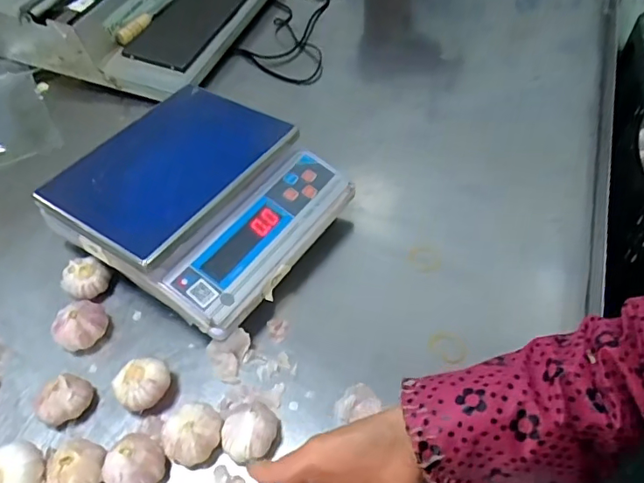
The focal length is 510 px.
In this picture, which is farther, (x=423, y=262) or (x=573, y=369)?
(x=423, y=262)

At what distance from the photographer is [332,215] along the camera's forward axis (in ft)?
2.23

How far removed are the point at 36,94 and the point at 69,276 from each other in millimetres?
474

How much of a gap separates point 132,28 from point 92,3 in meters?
0.10

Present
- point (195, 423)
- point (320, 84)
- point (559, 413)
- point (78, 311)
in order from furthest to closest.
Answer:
point (320, 84)
point (78, 311)
point (195, 423)
point (559, 413)

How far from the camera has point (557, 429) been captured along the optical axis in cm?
38.4

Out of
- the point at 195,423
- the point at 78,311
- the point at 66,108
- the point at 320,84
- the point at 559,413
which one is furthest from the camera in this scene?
the point at 320,84

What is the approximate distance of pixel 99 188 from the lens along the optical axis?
624mm

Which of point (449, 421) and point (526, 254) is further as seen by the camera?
point (526, 254)

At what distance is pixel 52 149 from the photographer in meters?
0.85

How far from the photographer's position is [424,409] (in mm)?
406

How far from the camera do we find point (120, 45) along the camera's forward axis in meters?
0.96

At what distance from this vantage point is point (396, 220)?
77.7 centimetres

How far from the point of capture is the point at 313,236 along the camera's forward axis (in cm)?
65.3

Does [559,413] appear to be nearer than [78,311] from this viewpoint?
Yes

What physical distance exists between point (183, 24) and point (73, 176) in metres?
0.53

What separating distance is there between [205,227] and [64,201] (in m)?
0.17

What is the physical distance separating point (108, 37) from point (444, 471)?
915 millimetres

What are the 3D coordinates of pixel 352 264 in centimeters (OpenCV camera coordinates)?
(4.8, 3.7, 81.0)

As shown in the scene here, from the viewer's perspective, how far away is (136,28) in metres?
1.01

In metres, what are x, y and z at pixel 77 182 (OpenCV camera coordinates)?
(-0.304, -0.073, 0.638)

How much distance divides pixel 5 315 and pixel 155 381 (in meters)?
0.26

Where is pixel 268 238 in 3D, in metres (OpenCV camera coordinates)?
(-0.066, -0.004, 0.634)
